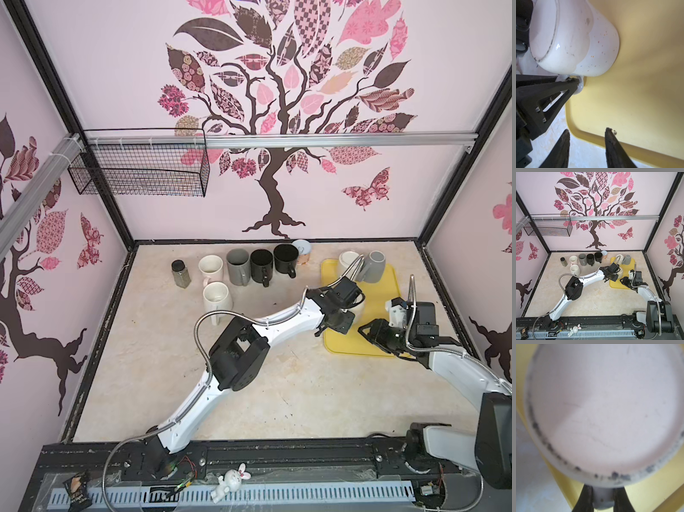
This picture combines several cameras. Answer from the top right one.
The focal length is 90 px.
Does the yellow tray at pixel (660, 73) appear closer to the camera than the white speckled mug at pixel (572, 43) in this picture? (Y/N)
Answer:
N
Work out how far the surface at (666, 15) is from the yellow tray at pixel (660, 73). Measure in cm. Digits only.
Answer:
6.1
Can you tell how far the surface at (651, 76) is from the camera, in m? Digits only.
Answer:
0.126
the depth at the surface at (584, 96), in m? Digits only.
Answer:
0.184
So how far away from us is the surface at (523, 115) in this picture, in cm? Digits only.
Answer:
8.8
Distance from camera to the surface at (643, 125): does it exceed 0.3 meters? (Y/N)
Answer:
N
